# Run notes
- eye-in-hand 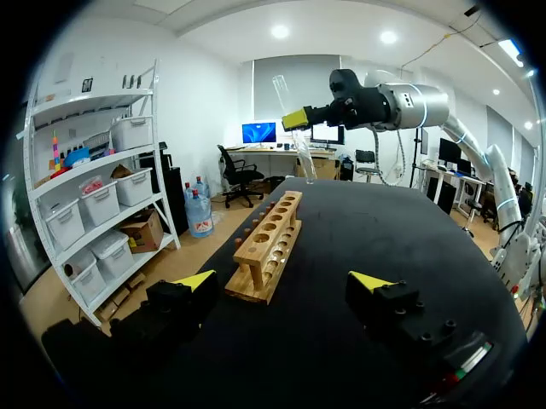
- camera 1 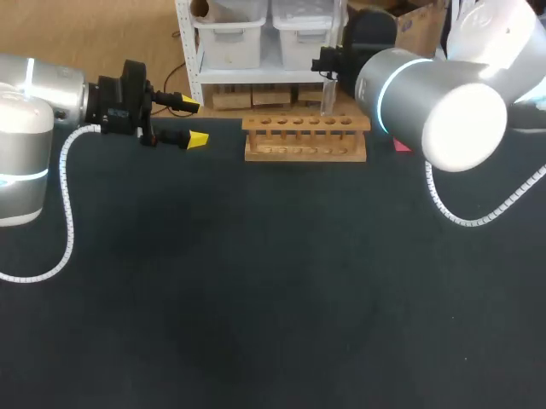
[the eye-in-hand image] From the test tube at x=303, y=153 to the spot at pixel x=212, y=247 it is 1.5 m.
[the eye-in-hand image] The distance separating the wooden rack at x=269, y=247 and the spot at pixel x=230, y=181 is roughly 2.1 m.
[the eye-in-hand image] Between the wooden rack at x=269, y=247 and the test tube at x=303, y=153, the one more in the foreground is the wooden rack.
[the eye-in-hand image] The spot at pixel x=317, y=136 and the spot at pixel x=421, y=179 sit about 1.8 m from each other.
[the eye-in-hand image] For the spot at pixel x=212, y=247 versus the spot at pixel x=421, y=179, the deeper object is the spot at pixel x=421, y=179.
